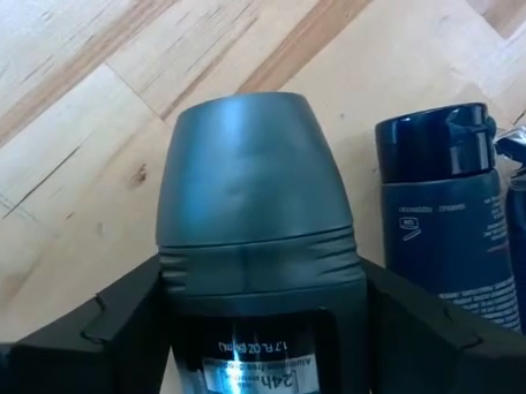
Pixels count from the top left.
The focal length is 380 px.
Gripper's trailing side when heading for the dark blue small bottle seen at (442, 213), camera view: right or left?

left

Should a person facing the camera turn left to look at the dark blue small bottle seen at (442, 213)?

yes

